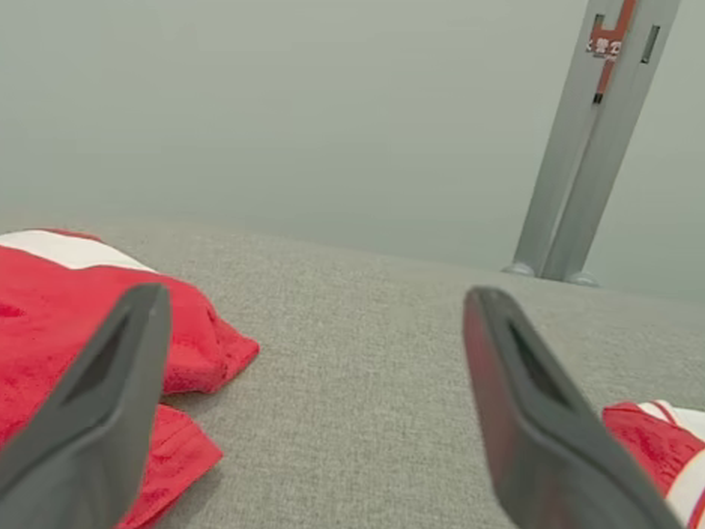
estimated depth of the spot at pixel column 388, row 475 (meters)	0.288
range the spot at pixel column 329, row 325 to the spot at pixel column 310, row 400 (meters)	0.065
depth reading for the spot at pixel column 116, row 463 (meters)	0.080
distant one of the spot at pixel column 310, row 400, the spot at pixel column 329, row 325	spot at pixel column 329, row 325
the spot at pixel column 689, row 166 distance to camera (meters)	0.744
the spot at pixel column 116, row 212 depth (from camera) (meters)	0.772
depth reading for the spot at pixel column 687, row 281 (meters)	0.797
